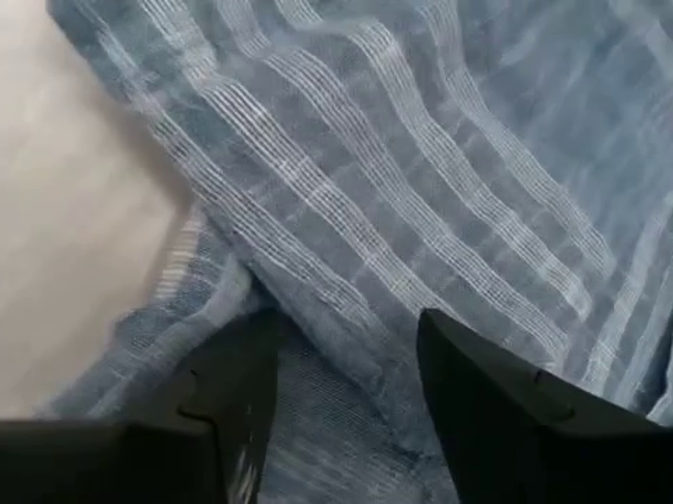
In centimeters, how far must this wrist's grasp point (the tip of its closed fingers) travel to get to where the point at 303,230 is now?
2.7

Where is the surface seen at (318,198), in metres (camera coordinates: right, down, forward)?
(-0.004, -0.012, 0.102)

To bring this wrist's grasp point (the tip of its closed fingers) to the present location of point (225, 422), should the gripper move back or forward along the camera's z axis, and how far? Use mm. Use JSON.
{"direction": "back", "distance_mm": 47}

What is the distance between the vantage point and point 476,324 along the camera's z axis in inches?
4.68

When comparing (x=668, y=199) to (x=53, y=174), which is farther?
(x=668, y=199)

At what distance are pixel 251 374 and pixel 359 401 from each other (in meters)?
0.040

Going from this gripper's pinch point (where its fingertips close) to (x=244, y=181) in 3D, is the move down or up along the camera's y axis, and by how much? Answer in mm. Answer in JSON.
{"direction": "up", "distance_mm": 34}

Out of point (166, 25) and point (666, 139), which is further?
point (666, 139)

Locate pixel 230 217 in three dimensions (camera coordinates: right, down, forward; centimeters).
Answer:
(-2.3, -0.7, 9.5)

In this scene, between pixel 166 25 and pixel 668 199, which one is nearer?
pixel 166 25

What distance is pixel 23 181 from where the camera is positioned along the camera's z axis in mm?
96

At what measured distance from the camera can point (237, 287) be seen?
0.320 ft

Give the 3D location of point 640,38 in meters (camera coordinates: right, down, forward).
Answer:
(0.095, -0.067, 0.149)

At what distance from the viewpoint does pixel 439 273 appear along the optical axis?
0.117 metres

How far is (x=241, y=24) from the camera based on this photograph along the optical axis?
0.102m

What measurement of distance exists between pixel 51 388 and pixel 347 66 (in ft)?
0.312

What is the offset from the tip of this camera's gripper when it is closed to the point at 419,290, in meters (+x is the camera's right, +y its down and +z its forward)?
(0.018, -0.009, 0.005)

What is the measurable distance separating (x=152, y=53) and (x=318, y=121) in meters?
0.038

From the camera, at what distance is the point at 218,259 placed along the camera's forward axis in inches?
3.77

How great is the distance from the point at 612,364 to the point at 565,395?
0.339 ft

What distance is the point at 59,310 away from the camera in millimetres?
95

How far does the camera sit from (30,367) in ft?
0.300

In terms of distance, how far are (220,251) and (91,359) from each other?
0.122 feet

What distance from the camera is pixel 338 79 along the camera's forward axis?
0.101 meters

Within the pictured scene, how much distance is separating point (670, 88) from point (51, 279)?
19.1cm
